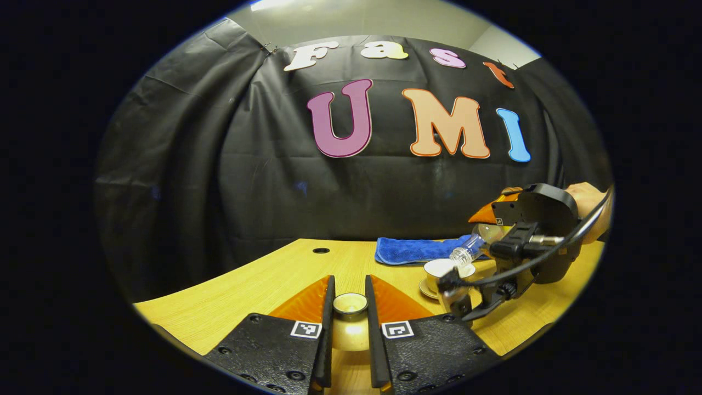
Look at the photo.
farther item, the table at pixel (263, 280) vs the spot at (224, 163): the spot at (224, 163)
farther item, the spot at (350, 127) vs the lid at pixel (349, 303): the spot at (350, 127)
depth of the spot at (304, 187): 65.0 cm
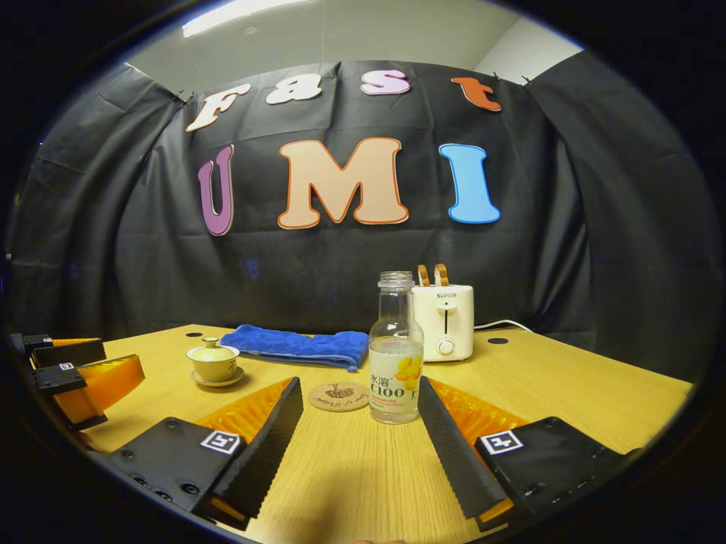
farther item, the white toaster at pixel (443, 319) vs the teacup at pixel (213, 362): the white toaster
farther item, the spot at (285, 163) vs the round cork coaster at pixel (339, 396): the spot at (285, 163)
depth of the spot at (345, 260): 70.6 cm
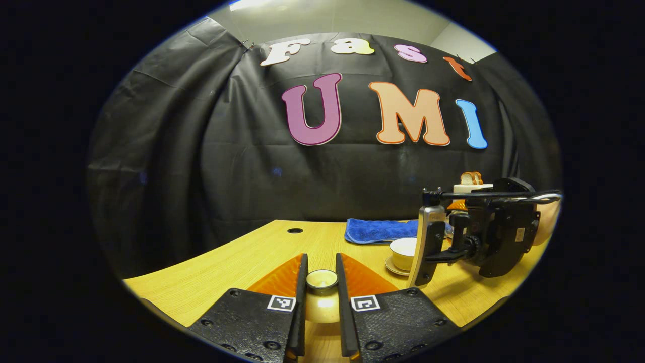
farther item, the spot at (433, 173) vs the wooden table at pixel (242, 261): the spot at (433, 173)
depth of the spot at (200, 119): 47.0 cm
